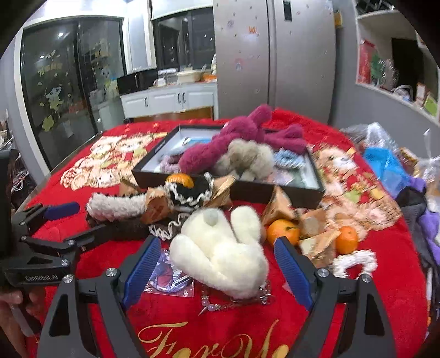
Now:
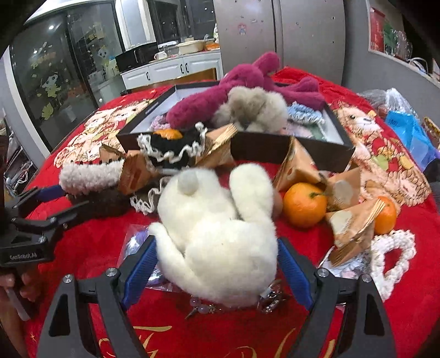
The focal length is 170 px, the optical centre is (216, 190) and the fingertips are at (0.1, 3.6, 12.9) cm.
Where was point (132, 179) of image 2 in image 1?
[154, 212]
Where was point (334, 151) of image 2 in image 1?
[308, 193]
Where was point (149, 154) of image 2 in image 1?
[176, 198]
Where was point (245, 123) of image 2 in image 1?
[240, 170]
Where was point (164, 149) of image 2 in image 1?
[186, 195]
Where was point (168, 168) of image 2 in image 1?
[184, 206]
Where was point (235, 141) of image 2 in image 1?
[233, 187]
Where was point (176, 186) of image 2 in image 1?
[202, 220]
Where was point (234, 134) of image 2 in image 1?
[233, 183]
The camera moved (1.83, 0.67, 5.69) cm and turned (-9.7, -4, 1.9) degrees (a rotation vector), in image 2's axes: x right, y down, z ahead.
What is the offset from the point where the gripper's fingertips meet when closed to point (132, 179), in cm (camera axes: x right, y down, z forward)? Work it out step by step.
Same point in image 1: (154, 212)
Lens distortion: too large to triangulate
Estimated depth ≈ 14.5 cm
Right of the camera ≈ -7.9 cm
Down from the camera ≈ -1.0 cm
Offset = (right, down, depth) - fingertips = (-7.9, -1.0, 14.5) - (0.1, 3.6, 12.9) = (-8.0, -4.6, 1.6) cm
Would the fingertips close on that exact spot? no
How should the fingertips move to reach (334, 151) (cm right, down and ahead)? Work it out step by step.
Same point in image 1: (308, 193)
Lens distortion: too large to triangulate
Estimated depth ≈ 14.3 cm
Right of the camera ≈ 12.4 cm
Down from the camera ≈ -4.1 cm
Offset = (right, down, depth) - fingertips = (12.4, -4.1, 14.3) - (0.1, 3.6, 12.9) = (12.3, -7.7, 1.4) cm
Would the fingertips close on that exact spot? no
